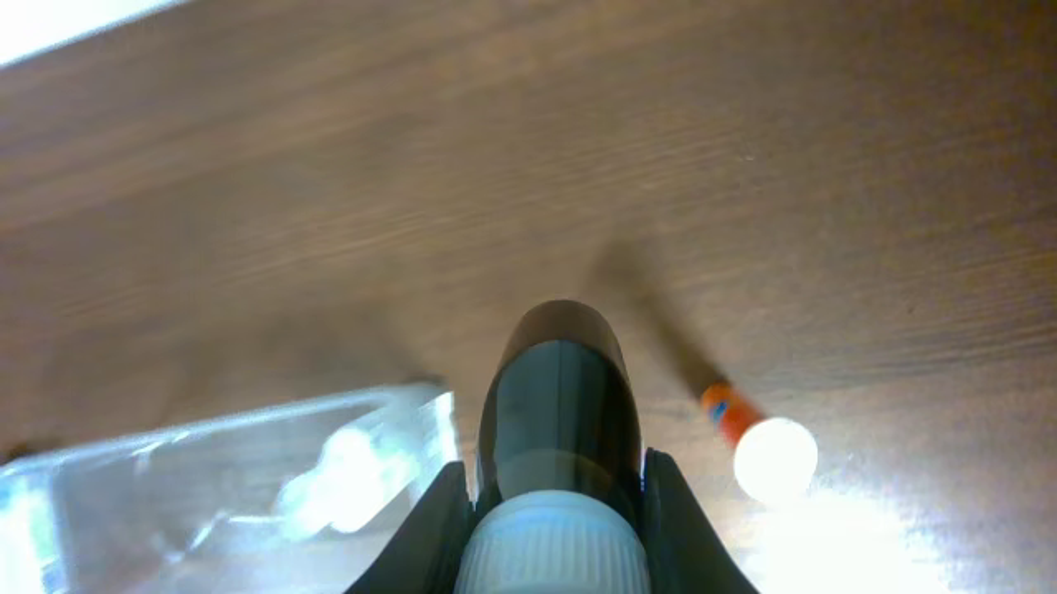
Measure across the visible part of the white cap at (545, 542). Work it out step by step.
Physical span ~ 2.1 cm
Edge pixels: (469, 542), (638, 542)
Span in pixels = 638 - 469 = 169 px
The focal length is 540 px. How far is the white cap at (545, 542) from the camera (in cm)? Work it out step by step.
Distance = focal length * physical span / span in pixels = 540 * 2.1 / 169 = 6.7 cm
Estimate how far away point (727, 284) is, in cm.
37.8
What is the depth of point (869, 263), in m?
0.362
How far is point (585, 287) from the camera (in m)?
0.395
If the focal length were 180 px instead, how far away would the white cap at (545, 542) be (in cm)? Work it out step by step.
Distance = focal length * physical span / span in pixels = 180 * 2.1 / 169 = 2.2 cm
